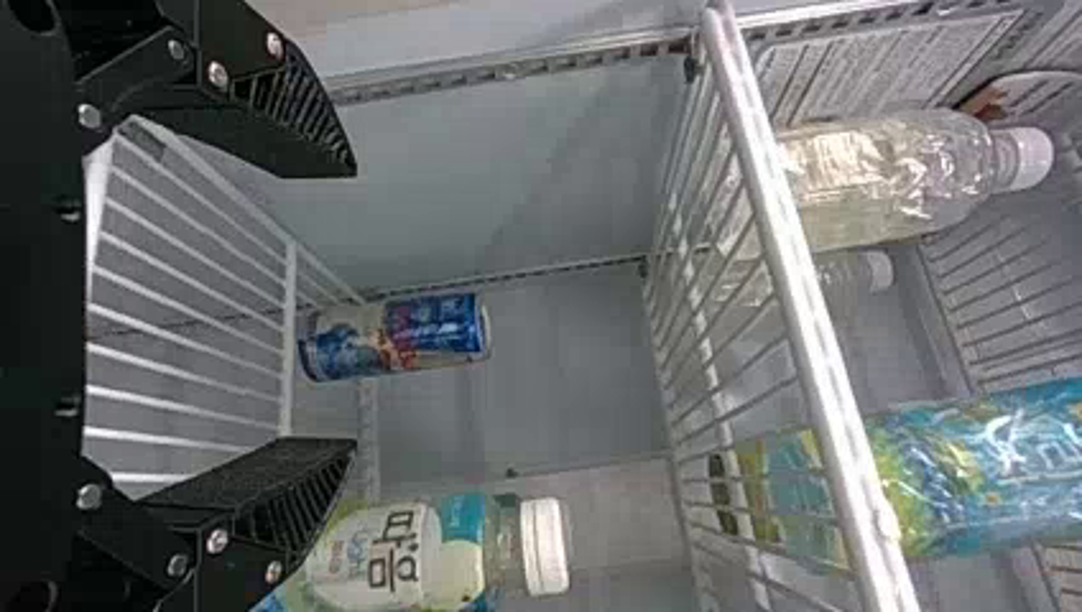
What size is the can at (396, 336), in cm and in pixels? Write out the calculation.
True span ≈ 13.4 cm
Endpoints: (298, 348), (486, 326)
Span in the image = √((486 − 298)² + (348 − 326)²) = 189 px
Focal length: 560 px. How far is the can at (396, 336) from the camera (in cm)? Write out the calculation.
Depth = focal length × true span ÷ span in the image = 560 × 13.4 ÷ 189 = 39.7 cm
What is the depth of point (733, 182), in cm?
26.3
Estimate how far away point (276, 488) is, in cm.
14.0
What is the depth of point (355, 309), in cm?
40.2
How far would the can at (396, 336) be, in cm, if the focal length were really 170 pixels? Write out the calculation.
Depth = focal length × true span ÷ span in the image = 170 × 13.4 ÷ 189 = 12.1 cm
